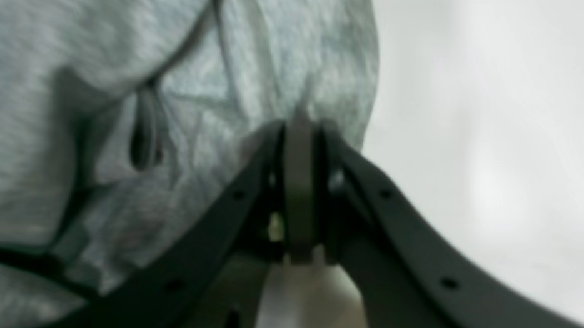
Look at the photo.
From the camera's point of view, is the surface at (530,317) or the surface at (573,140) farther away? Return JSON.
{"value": "surface at (573,140)"}
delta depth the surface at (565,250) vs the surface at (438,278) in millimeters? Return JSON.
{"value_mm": 79}
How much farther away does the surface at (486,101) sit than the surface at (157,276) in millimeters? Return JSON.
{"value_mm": 82}
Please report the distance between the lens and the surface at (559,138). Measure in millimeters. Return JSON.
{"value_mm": 139}
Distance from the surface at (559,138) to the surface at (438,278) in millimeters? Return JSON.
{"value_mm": 124}
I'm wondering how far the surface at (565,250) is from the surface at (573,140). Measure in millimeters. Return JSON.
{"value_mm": 47}
